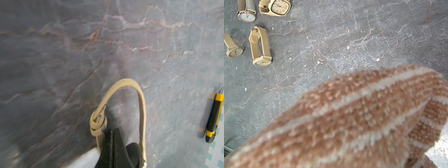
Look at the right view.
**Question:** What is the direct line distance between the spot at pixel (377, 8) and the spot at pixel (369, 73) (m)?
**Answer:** About 0.193 m

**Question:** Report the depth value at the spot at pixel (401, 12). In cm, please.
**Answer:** About 20.5 cm

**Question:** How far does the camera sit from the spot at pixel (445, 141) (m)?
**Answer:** About 0.193 m

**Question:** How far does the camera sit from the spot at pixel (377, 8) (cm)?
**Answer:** About 22.4 cm

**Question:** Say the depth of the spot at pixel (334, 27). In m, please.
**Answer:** About 0.272 m

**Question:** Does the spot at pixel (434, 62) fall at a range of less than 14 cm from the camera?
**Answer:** No

